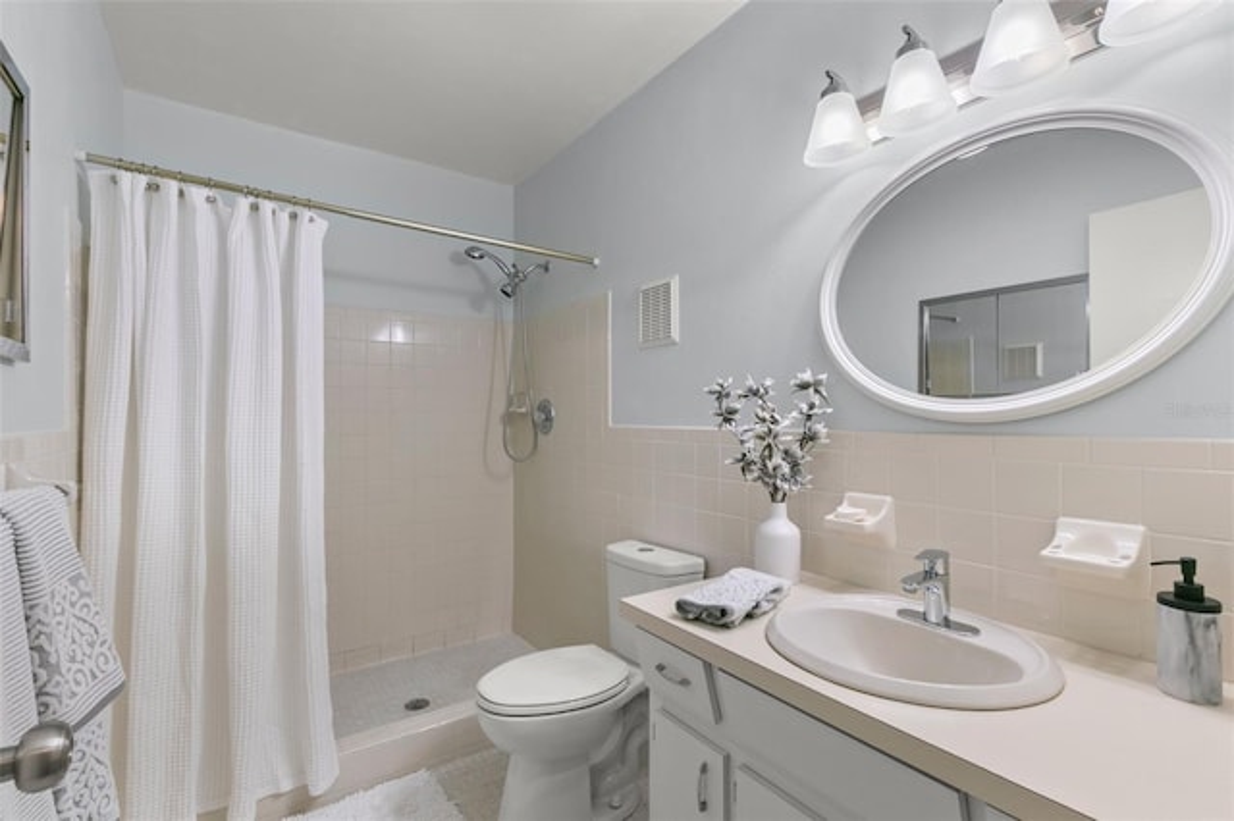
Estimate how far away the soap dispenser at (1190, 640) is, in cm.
79.4
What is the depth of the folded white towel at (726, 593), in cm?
116.7
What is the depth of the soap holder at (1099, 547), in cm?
94.1
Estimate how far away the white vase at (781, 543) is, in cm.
134.4
